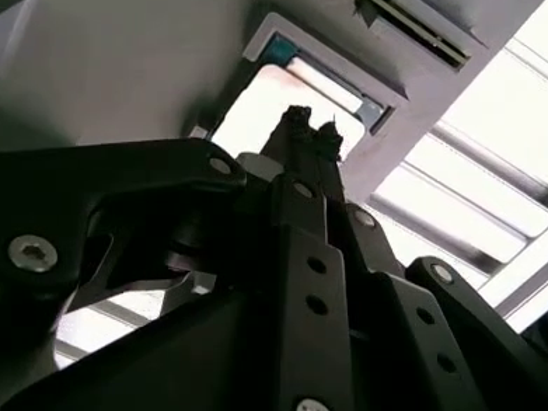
the depth at point (35,278), in inches? No need to be exact. Tell me briefly.
Answer:
Measured from the camera, point (35,278) is 3 in away.
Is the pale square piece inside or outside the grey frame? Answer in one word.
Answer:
Inside
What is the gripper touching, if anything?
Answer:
The gripper's tips are at a pale, shiny square piece set in a grey frame.
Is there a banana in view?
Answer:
No, there isn't one.
Would you say the spot seen at (261,107) or point (304,274) is farther from the camera? Use a full sentence.
Answer:
Comparing point (304,274) and the spot seen at (261,107), the more distant object is the spot seen at (261,107).
What's the length of the vector from point (188,14) to point (35,278), in inches? No need to be exact. Tell me briefly.
Answer:
The distance from point (188,14) to point (35,278) is 5 in.
Judging by depth only, is point (351,0) nearer to the viewer than point (288,227)? (yes/no)
Answer:
No
